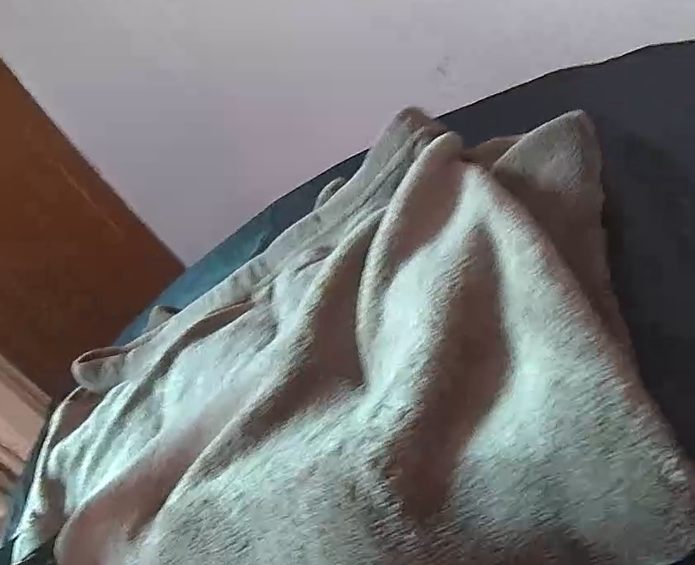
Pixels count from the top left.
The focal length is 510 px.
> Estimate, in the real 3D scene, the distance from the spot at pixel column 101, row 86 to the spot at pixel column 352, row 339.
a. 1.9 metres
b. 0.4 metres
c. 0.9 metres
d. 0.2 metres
a
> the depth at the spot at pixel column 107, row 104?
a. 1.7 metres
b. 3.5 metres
a
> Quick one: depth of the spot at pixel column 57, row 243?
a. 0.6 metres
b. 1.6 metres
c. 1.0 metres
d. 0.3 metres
b
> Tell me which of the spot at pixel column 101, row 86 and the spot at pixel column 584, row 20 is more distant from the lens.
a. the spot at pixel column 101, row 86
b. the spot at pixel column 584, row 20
a
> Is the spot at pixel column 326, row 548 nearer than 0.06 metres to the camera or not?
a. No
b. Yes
a
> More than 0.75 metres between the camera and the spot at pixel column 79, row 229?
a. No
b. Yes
b
